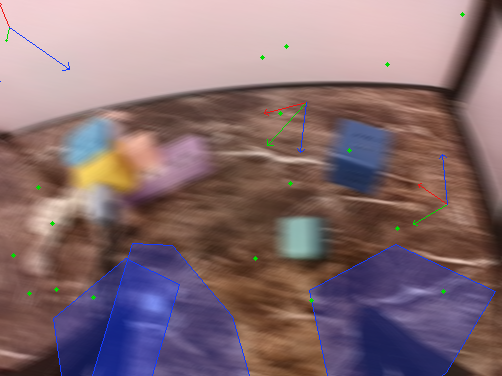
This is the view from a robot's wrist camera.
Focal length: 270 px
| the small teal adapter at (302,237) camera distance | 27.0 cm |
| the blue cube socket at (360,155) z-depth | 26.6 cm |
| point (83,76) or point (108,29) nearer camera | point (108,29) |
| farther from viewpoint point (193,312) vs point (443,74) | point (443,74) |
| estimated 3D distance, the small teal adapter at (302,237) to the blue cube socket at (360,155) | 10.7 cm |
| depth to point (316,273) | 27.3 cm |
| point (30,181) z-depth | 44.8 cm |
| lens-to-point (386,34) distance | 33.3 cm |
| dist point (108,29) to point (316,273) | 48.3 cm |
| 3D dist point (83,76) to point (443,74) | 69.8 cm |
